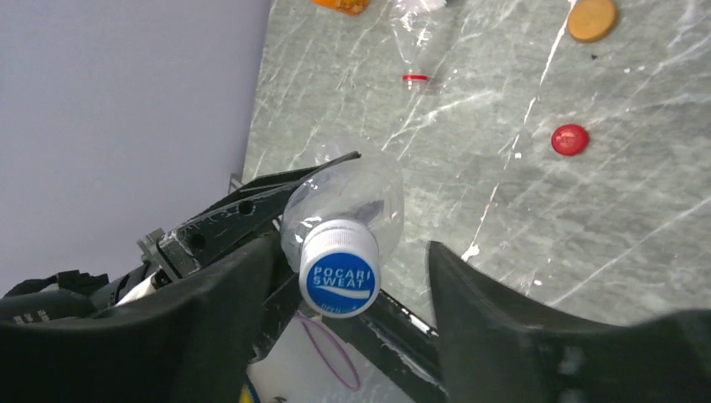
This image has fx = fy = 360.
The direction from the orange cap near column 593, row 18 to the red cap near column 569, row 140 in the image: down or up? down
gripper close to the orange cap near column 593, row 18: should it move right or left to line up? right
If a person nudged the red cap near column 569, row 140 into line with the gripper, toward which side of the image would they nudge it? left
